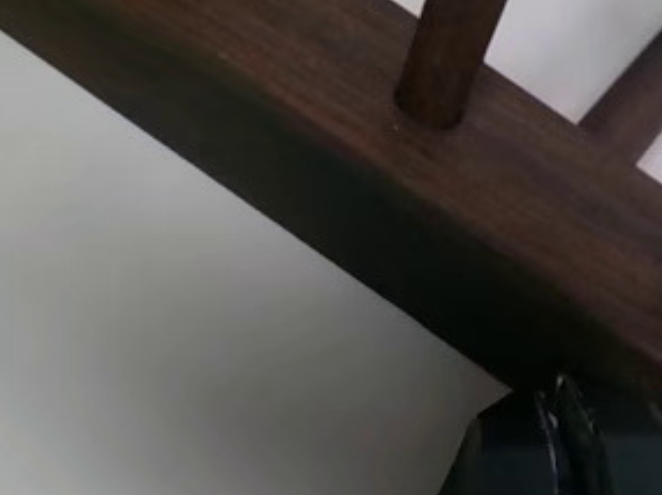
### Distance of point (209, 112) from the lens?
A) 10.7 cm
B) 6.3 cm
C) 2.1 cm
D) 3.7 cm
A

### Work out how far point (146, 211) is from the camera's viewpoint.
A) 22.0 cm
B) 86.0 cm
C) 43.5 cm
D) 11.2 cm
D

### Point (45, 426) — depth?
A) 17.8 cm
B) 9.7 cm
B

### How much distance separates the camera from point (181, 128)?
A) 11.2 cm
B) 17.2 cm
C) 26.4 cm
A

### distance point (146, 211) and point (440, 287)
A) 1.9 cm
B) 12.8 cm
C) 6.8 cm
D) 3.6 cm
D

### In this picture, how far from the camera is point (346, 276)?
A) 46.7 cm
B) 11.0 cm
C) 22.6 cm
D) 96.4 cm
B

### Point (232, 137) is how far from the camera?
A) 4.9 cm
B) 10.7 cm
B

